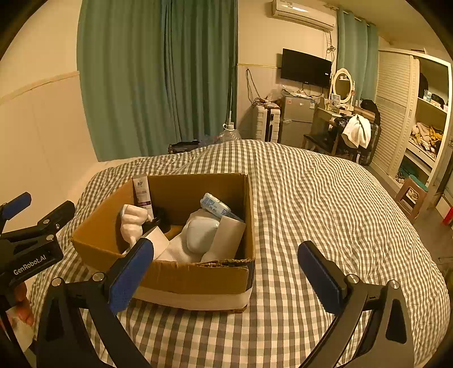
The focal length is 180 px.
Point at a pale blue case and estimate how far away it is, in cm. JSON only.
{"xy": [202, 235], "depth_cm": 22.8}
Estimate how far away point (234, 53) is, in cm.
174.4
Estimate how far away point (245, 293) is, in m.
0.140
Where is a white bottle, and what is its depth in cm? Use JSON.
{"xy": [226, 239], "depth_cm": 20.3}
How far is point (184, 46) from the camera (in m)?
1.665
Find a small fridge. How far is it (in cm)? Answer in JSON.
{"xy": [296, 116], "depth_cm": 183.4}
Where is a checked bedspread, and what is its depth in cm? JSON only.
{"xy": [326, 204], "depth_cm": 47.1}
